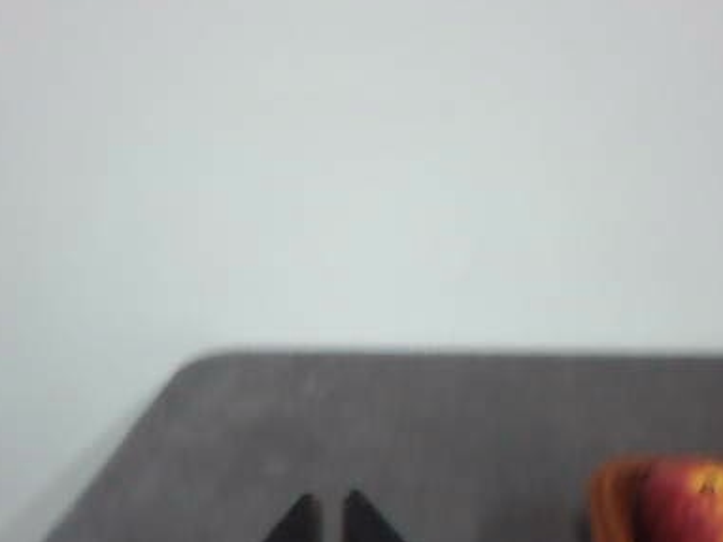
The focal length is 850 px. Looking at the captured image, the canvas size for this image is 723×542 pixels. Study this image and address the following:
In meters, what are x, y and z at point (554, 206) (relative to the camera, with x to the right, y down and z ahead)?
(0.164, -0.054, 0.739)

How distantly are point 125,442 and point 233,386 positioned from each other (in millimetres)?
120

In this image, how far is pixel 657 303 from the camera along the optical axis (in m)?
0.762

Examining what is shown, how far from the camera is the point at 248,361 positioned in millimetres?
811

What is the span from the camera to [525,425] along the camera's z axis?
0.669 meters

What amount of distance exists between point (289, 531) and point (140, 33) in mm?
666

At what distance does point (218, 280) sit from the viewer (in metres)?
0.774

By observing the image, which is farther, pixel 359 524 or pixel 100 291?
pixel 100 291

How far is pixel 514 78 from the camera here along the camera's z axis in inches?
27.92

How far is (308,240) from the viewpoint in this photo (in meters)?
0.761

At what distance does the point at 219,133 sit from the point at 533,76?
264mm

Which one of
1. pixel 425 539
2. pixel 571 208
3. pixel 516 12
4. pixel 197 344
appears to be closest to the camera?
pixel 425 539

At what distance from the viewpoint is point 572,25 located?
2.281 feet

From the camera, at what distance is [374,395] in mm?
734

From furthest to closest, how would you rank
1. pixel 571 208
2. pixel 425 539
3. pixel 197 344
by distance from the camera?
1. pixel 197 344
2. pixel 571 208
3. pixel 425 539

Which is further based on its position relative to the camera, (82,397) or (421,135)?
(82,397)

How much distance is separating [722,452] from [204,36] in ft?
1.672

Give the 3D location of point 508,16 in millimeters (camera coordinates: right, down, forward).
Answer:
(116, -201, 696)

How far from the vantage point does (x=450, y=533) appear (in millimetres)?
539

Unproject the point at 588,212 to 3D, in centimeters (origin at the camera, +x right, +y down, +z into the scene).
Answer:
(19.2, -4.9, 74.0)

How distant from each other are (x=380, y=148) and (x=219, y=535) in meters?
0.349

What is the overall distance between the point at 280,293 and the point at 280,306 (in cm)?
1.3

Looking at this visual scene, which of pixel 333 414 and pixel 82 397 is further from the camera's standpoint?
pixel 82 397
